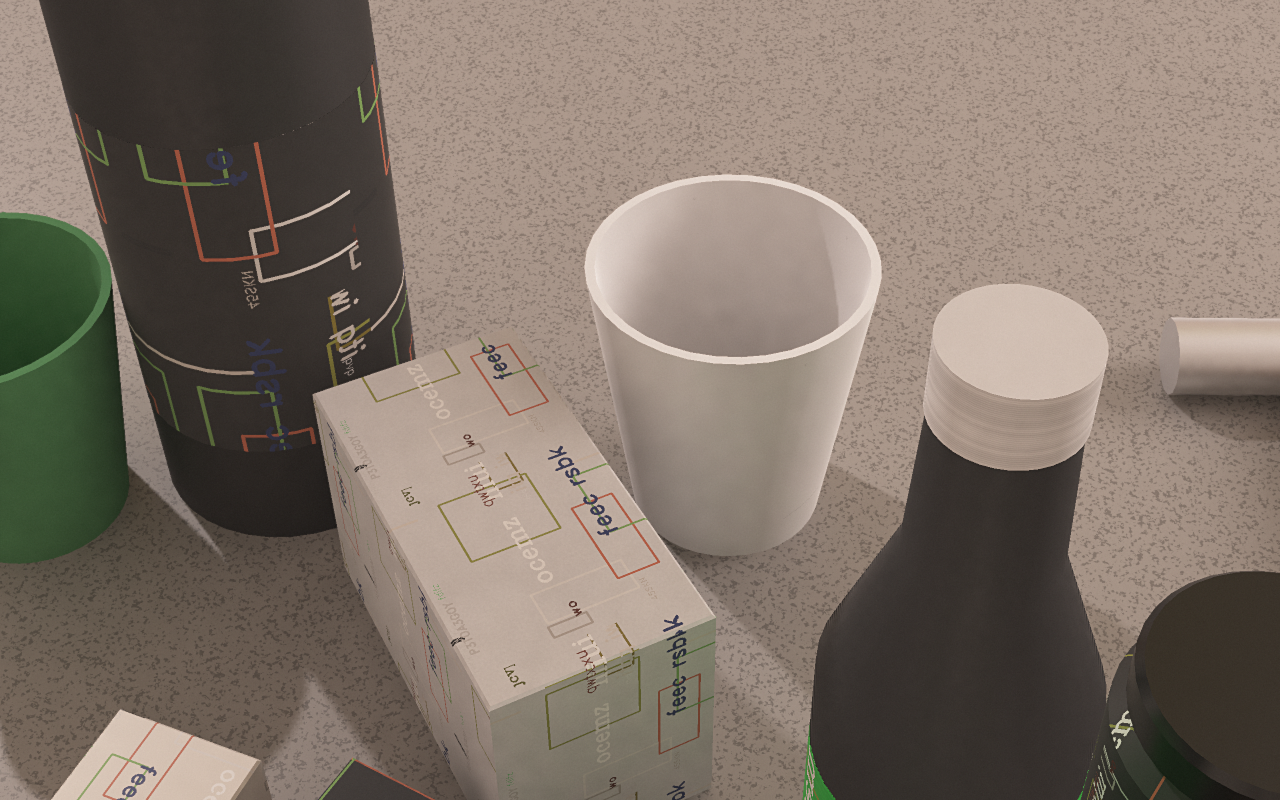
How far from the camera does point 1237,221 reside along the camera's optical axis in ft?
2.31

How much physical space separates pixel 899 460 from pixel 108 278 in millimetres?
264

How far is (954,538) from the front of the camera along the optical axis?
1.077 ft

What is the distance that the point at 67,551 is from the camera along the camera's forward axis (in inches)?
23.03

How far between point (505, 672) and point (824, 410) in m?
0.14

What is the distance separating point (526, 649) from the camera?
457mm

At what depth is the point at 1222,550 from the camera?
0.58 meters

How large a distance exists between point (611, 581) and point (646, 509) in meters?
0.11

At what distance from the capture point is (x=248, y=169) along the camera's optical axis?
490 millimetres

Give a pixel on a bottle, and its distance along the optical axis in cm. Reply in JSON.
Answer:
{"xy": [975, 578], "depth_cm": 33.2}

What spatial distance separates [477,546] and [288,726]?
0.10 metres

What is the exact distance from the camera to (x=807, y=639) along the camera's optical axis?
55.7 centimetres

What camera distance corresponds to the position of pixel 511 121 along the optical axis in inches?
29.83

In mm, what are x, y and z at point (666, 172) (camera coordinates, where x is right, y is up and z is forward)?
(11, 92, 731)

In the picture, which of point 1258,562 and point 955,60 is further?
point 955,60

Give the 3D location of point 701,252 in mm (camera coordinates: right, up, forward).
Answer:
(20, 48, 582)

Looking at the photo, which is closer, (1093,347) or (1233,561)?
(1093,347)

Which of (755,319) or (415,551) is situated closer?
(415,551)
